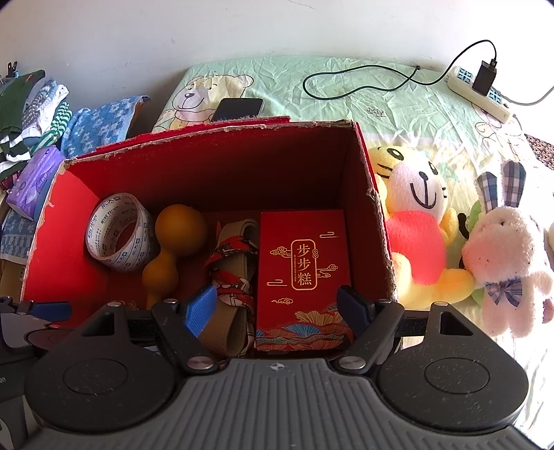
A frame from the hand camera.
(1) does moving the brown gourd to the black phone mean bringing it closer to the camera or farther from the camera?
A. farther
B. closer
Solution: A.
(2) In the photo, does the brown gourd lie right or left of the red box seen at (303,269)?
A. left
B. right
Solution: A.
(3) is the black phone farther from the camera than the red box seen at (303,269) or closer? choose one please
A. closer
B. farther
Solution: B.
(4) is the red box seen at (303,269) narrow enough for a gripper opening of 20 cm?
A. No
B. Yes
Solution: B.
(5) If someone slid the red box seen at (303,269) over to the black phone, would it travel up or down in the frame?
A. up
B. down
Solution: A.
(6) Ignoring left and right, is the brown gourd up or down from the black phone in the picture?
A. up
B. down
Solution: B.
